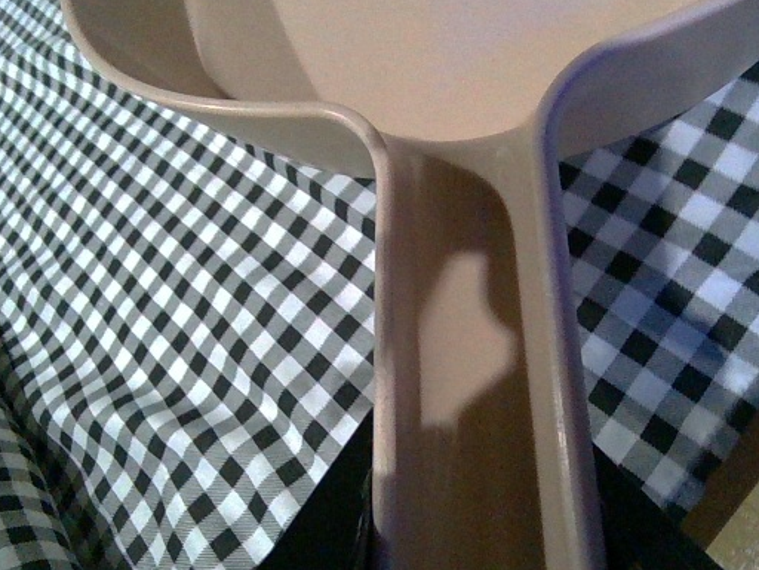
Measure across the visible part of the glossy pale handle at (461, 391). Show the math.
True size ≈ 2.7 cm
Opposite edges: (377, 391), (580, 391)
Size in the image = 580 − 377 = 203 px
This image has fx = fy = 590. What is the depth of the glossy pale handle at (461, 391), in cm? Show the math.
Depth = focal length × true size ÷ size in the image = 590 × 2.7 ÷ 203 = 7.8 cm
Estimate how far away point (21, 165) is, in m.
0.448
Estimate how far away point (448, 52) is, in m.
0.185
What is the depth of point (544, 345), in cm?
8.0
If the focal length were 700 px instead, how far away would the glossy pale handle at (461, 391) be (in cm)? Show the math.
Depth = focal length × true size ÷ size in the image = 700 × 2.7 ÷ 203 = 9.3 cm
